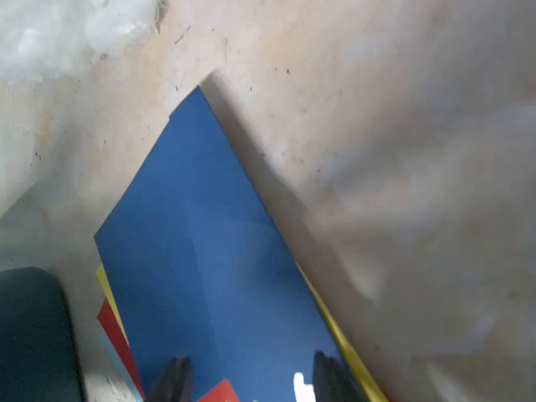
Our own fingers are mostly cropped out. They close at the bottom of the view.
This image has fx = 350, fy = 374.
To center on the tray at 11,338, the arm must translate left.
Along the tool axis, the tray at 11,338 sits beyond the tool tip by 3.6 in.
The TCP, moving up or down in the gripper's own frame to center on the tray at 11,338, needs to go 3.8 in down.
